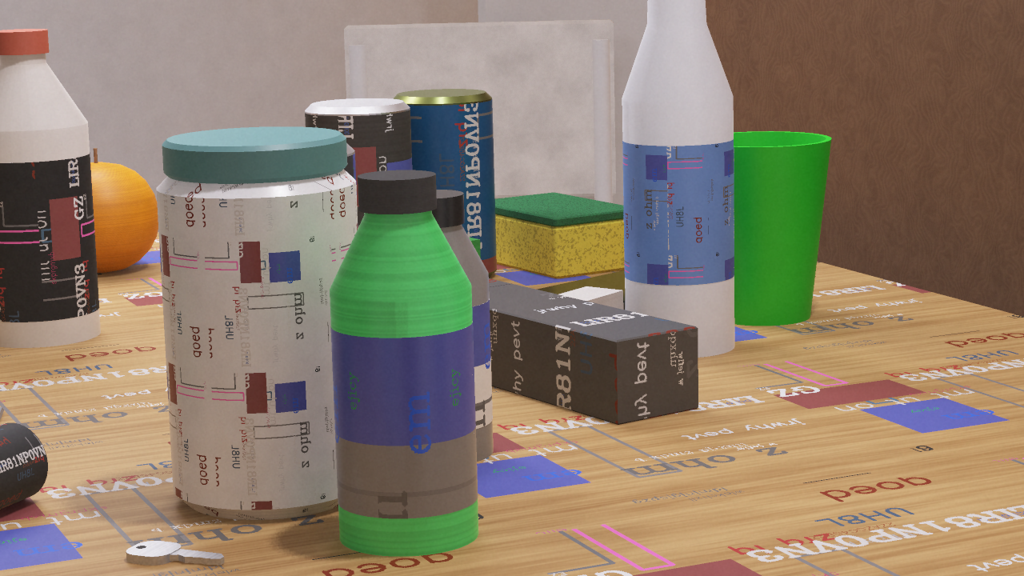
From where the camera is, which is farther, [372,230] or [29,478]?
[29,478]

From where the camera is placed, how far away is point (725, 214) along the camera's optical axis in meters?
1.138

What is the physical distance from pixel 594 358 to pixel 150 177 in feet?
11.054

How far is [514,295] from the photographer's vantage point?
111.1 cm

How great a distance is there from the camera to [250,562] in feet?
2.644

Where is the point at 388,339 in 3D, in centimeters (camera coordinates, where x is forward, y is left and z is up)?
(79.4, 4.6, -1.9)

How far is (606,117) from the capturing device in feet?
10.821

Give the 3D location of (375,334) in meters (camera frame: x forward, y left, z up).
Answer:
(0.794, 0.051, -0.018)

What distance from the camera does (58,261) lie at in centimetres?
120.7

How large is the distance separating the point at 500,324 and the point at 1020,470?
0.284m

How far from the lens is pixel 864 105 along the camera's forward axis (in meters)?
1.517

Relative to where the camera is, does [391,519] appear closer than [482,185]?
Yes

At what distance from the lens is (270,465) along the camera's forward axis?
85.1cm

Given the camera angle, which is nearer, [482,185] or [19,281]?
[19,281]

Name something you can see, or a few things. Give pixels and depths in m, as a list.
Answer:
- cup [777,224]: 1.202 m
- key [169,554]: 0.808 m

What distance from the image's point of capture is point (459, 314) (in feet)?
2.638

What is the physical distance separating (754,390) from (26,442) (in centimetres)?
37.1

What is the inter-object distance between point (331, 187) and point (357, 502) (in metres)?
0.128
